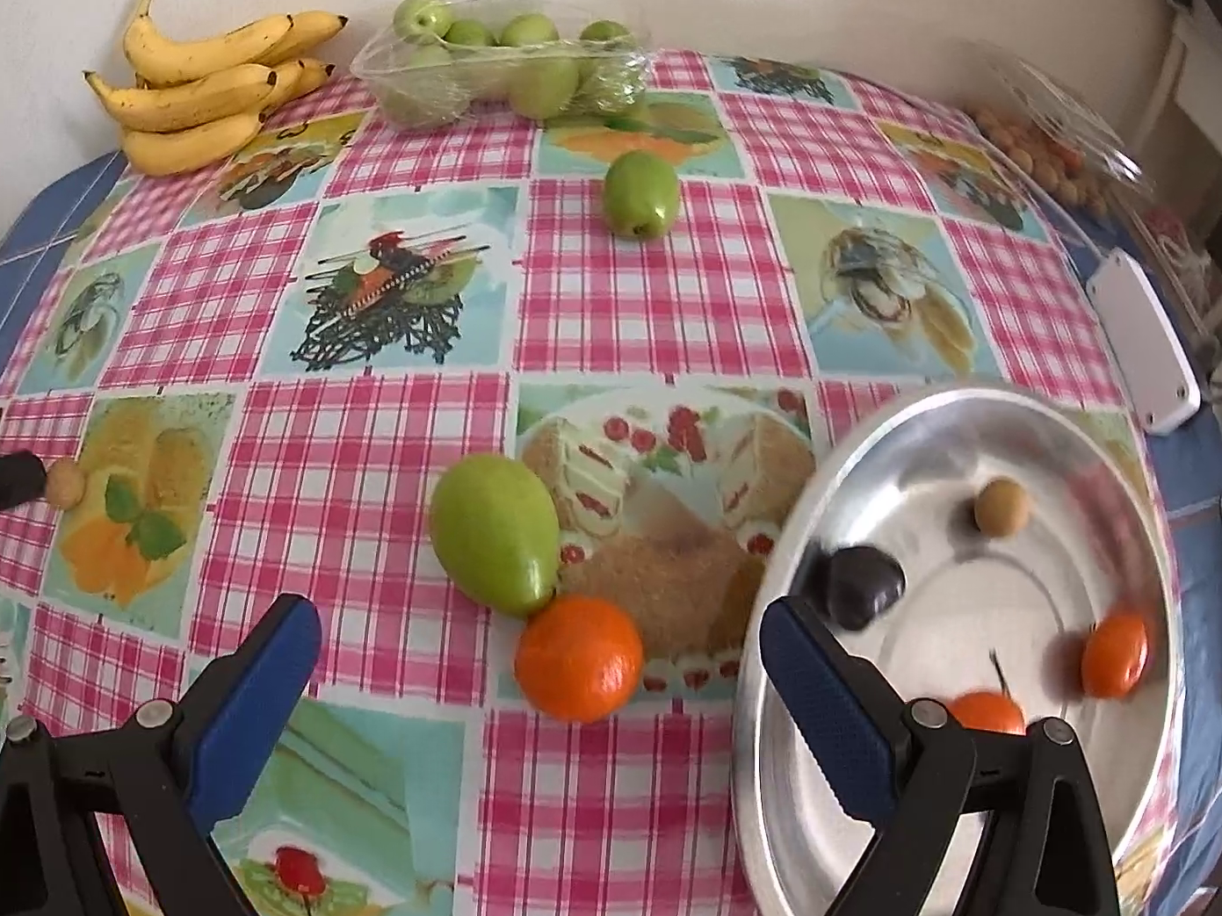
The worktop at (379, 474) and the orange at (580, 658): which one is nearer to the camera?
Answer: The orange is closest.
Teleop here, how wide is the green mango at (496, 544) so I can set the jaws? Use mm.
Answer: I'd say 38 millimeters.
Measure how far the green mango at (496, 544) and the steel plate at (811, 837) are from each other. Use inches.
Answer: About 5.6 inches, straight-line.
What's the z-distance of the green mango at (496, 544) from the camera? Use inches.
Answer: Close to 5.8 inches.
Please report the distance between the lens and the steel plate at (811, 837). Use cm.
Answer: 12.3 centimeters.
